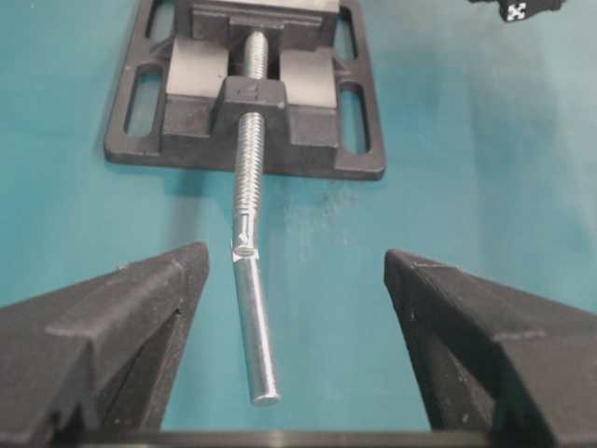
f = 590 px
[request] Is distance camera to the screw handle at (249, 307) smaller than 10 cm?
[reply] no
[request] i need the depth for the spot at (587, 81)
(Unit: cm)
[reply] 44.6 cm
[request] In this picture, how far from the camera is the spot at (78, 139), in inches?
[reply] 13.8 in
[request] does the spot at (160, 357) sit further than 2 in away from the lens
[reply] yes
